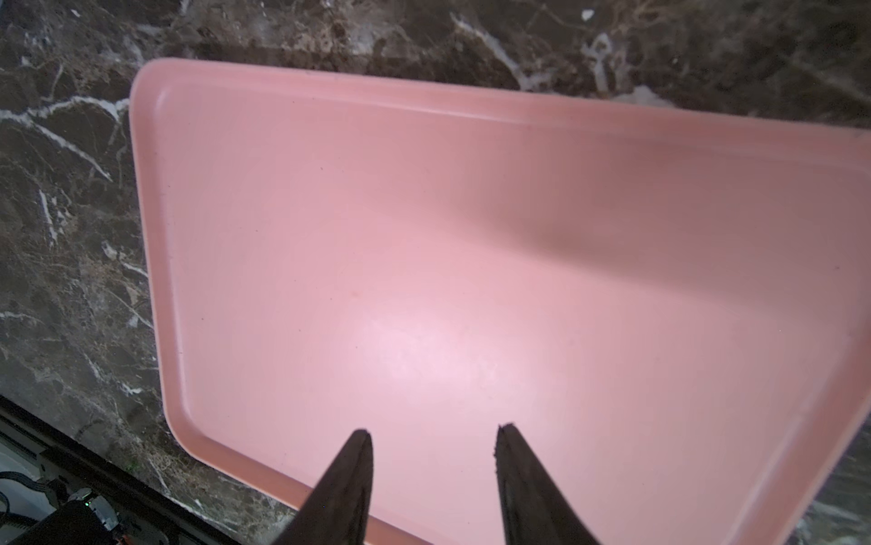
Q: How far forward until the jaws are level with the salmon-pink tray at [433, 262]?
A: 0.086 m
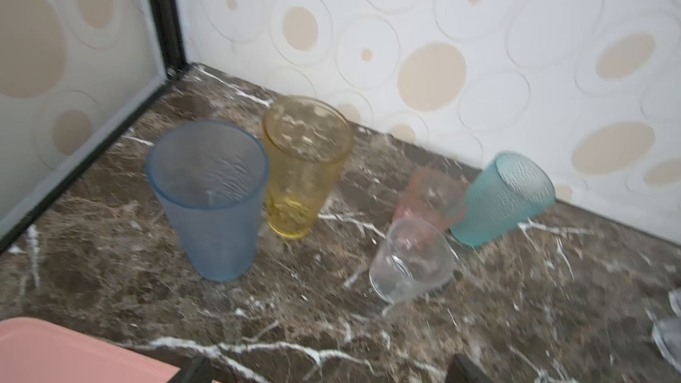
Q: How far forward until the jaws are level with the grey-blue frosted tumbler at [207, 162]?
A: 0.176 m
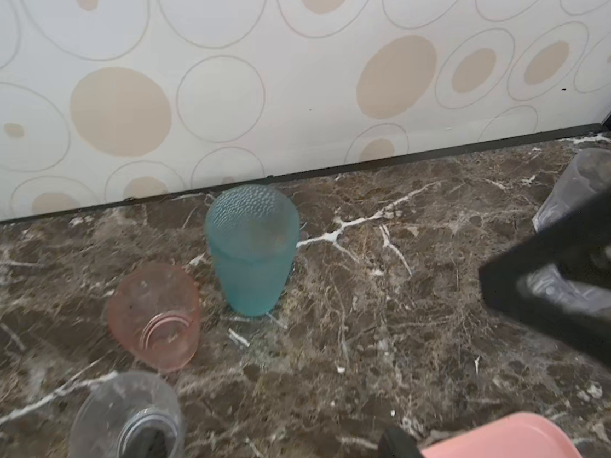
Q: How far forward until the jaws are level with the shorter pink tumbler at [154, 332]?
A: 0.231 m
